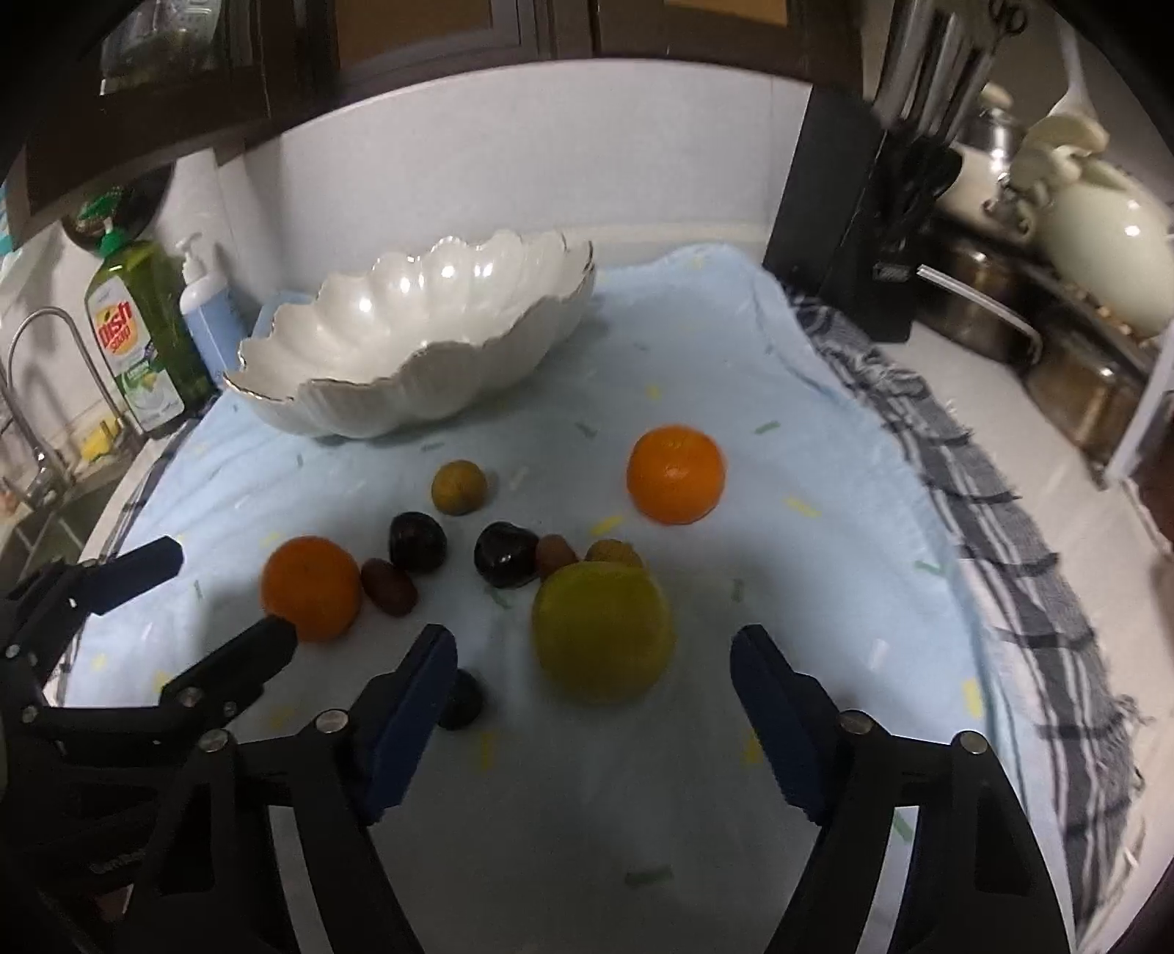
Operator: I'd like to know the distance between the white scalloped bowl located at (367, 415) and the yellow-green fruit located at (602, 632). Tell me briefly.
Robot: About 6.6 inches, straight-line.
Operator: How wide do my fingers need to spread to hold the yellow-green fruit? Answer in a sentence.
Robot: My estimate is 1.6 inches.
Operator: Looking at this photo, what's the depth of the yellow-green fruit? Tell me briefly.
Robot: Roughly 4.9 inches from the viewpoint.
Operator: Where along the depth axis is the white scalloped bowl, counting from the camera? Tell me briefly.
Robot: Estimated at 8.3 inches.
